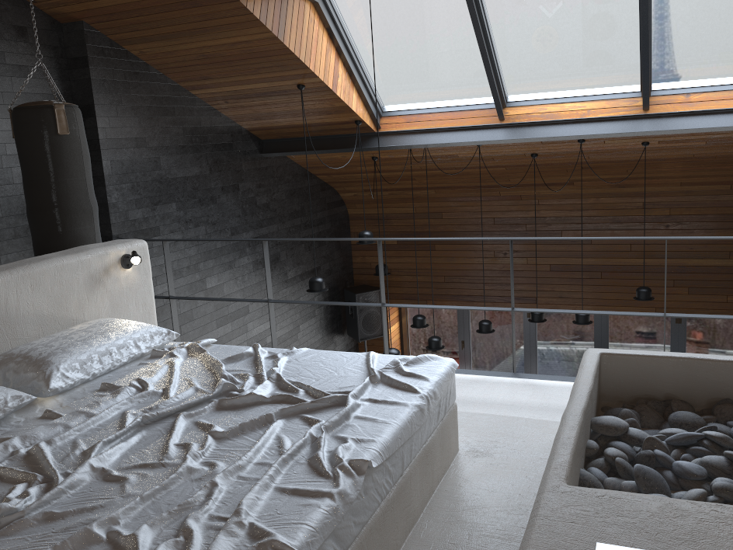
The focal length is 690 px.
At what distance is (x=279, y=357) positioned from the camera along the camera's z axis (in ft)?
10.4

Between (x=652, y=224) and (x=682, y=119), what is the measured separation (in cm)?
252

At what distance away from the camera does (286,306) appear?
827 cm

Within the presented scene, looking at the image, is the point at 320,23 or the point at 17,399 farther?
the point at 320,23

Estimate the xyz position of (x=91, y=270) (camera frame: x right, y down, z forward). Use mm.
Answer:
(-1462, -23, 3679)

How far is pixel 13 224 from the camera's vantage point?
5007 mm

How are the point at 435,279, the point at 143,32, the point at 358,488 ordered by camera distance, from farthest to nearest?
the point at 435,279 → the point at 143,32 → the point at 358,488

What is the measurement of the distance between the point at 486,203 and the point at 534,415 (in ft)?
17.9

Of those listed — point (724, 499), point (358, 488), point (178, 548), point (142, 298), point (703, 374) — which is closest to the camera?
point (178, 548)

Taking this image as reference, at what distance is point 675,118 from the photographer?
6078 millimetres

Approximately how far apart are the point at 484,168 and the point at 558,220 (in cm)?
139

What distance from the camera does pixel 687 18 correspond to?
18.0 ft

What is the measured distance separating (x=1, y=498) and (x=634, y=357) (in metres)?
2.51

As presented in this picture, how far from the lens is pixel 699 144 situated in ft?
22.1

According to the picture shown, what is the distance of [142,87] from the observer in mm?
5936

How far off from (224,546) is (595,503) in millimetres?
995

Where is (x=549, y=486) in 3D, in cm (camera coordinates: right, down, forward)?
(53, 61, 199)

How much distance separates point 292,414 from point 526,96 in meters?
5.01

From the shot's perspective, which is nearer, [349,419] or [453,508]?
[349,419]

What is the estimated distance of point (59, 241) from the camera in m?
4.44

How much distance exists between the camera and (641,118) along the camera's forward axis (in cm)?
619

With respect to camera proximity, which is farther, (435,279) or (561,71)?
(435,279)

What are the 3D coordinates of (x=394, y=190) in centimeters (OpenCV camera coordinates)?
(38, -113, 922)
